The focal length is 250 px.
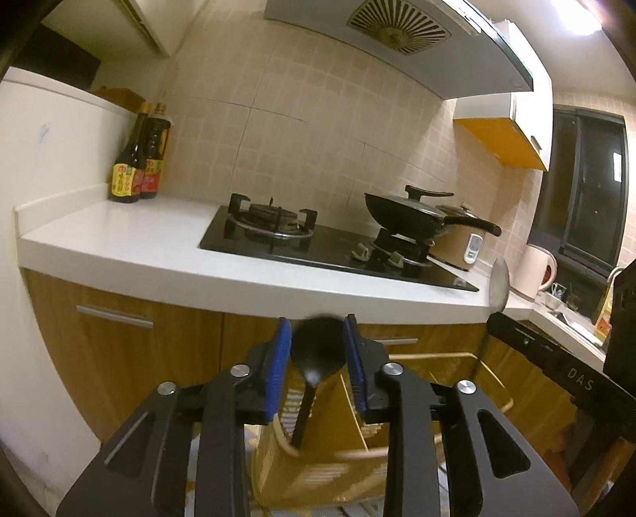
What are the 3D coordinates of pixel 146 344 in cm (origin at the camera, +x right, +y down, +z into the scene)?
(-25.8, 11.9, 28.6)

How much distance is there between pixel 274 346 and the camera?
0.096 metres

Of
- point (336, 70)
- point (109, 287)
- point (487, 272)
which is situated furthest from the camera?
point (487, 272)

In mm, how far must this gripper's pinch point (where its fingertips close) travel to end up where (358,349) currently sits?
44

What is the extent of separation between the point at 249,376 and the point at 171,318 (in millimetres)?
272

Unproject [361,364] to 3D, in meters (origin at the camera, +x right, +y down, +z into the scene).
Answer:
(0.015, 0.035, 0.080)

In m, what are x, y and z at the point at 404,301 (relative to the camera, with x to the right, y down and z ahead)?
(0.139, 0.060, 0.379)

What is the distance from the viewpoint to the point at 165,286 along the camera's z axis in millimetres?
256

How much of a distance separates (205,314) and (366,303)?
0.230 meters

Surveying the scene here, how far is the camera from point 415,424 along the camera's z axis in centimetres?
5.1

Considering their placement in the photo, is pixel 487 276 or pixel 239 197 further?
pixel 487 276

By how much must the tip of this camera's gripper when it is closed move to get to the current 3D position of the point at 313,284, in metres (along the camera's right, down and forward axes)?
(-0.007, -0.008, 0.204)

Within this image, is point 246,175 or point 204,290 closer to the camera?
point 204,290

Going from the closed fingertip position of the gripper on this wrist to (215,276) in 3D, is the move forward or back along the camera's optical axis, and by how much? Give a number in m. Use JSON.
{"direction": "forward", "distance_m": 0.143}

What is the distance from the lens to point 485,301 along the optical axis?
0.528 meters

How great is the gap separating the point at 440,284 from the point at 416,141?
69.4cm

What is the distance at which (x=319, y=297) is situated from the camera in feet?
1.070

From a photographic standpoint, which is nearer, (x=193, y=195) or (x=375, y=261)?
(x=375, y=261)

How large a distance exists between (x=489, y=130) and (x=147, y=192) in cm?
136.5

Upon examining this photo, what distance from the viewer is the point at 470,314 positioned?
468mm

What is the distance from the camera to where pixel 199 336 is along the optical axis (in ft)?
1.010

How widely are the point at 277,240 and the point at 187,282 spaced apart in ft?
0.802

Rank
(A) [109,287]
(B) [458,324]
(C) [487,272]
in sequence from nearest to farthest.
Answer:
(A) [109,287], (B) [458,324], (C) [487,272]

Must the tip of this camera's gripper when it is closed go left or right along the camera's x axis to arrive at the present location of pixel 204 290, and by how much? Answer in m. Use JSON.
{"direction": "left", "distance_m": 0.139}

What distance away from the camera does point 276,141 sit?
74.6 centimetres

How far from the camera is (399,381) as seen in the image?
68mm

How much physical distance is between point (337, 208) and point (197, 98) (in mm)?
656
